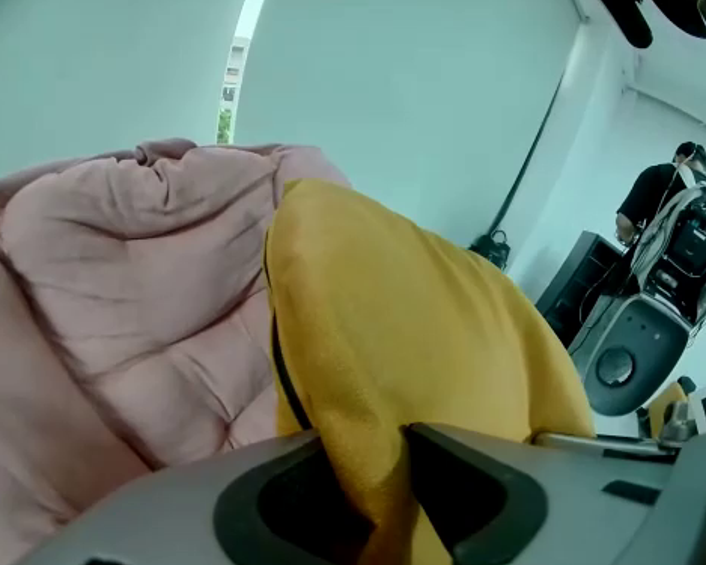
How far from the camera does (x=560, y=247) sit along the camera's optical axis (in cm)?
177.1

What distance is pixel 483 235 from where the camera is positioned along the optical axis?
59.41 inches

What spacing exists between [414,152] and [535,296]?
2263 millimetres

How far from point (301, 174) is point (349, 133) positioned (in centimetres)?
44.6

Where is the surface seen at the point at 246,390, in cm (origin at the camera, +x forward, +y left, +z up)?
(30.0, 16.3, -15.7)

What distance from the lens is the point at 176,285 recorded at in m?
0.234

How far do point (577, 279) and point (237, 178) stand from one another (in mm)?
2061

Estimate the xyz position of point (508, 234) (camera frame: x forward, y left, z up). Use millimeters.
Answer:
(1474, -1128, 390)

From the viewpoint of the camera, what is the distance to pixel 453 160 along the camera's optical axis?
3.244 ft

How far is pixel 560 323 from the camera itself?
1.391m

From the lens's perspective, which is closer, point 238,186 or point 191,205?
point 191,205

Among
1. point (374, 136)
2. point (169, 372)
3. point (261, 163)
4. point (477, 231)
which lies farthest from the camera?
point (477, 231)

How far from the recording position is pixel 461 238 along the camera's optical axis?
4.641 feet

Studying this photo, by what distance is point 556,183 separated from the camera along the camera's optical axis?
1.141 m

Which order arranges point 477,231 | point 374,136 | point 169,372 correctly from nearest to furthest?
point 169,372
point 374,136
point 477,231

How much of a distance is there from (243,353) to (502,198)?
174.9cm

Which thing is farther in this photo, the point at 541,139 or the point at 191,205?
the point at 541,139

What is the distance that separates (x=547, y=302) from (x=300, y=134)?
205.5 cm

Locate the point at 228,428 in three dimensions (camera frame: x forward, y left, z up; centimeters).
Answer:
(26.4, 18.4, -20.1)

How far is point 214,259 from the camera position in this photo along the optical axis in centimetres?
27.7

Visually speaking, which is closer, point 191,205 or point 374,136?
point 191,205

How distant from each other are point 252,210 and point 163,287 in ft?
0.543

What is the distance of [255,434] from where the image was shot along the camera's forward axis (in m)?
0.268
